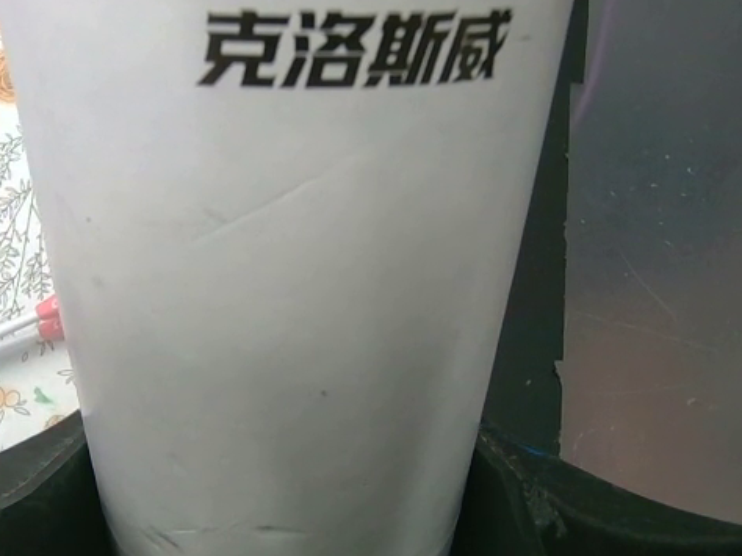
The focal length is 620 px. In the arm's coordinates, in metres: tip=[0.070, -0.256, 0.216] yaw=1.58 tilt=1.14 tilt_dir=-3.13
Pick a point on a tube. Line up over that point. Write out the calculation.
Tube: pixel (282, 137)
Where the gripper would land: (284, 397)
Offset right in the image ≈ 0.003 m
Offset up in the image ≈ 0.007 m
Image right, in the arm's axes = (cos(yaw), sin(yaw)) = (cos(1.58), sin(1.58)) = (-0.009, 1.000)
Image up, in the arm's axes = (-sin(yaw), cos(yaw)) = (-1.000, -0.009)
Move = offset right × image right + offset up × image up = 0.003 × (-0.009, 1.000) + 0.007 × (-1.000, -0.009) = (-0.007, 0.003) m
Goal = tip + move = (0.070, -0.256) + (-0.007, 0.003) = (0.063, -0.253) m
Distance to move = √((-0.007)² + 0.003²) = 0.008 m
Lined up already (within 0.02 m)? 0.008 < 0.02, so yes
